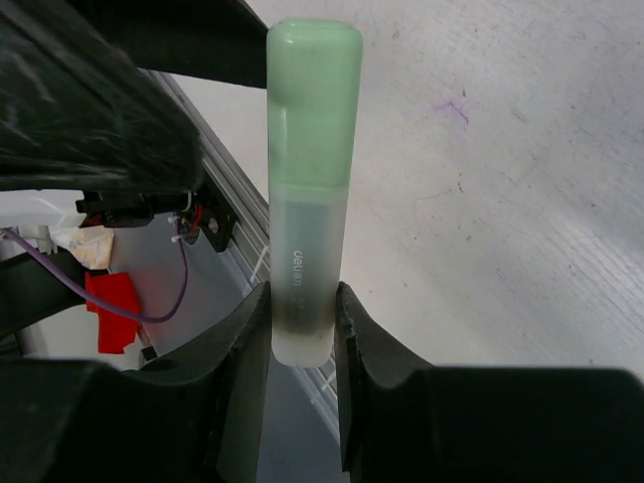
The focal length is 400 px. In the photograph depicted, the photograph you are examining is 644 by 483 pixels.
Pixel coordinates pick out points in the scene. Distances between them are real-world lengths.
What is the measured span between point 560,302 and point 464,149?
10.6 cm

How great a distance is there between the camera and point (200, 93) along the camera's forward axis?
1.558 ft

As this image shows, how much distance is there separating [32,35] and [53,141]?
0.68 inches

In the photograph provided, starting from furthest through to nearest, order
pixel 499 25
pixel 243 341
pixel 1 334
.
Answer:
pixel 1 334, pixel 499 25, pixel 243 341

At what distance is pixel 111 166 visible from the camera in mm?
73

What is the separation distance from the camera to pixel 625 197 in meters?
0.191

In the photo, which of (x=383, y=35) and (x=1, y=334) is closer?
(x=383, y=35)

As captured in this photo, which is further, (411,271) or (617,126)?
(411,271)

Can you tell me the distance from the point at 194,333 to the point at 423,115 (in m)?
0.531

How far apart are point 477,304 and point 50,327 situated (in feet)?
7.346

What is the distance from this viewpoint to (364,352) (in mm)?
83

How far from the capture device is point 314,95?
0.097 metres

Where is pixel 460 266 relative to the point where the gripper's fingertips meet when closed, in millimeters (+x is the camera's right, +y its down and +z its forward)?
(99, -4, 116)

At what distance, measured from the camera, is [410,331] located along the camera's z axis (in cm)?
30.9

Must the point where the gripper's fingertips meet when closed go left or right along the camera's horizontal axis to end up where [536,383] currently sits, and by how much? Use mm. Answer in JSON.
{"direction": "right", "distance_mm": 25}

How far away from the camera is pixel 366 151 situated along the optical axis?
0.997 feet

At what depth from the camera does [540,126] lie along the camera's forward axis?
0.211 meters

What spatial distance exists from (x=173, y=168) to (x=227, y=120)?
1.304 ft

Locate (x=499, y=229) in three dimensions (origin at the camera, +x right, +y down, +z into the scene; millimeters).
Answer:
(108, -11, 240)

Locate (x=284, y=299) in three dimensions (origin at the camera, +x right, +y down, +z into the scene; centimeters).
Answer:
(-1.3, 1.7, 13.2)

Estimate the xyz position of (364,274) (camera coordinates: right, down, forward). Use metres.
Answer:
(0.036, 0.022, 0.333)

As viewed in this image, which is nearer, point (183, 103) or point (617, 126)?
point (617, 126)

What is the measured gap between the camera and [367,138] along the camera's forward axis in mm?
301

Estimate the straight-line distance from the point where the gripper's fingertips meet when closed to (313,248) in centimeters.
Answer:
3.3

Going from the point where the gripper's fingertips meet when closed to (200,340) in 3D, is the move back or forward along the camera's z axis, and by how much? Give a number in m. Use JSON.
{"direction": "back", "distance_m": 0.059}

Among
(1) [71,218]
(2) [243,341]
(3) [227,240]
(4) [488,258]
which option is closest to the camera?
(2) [243,341]
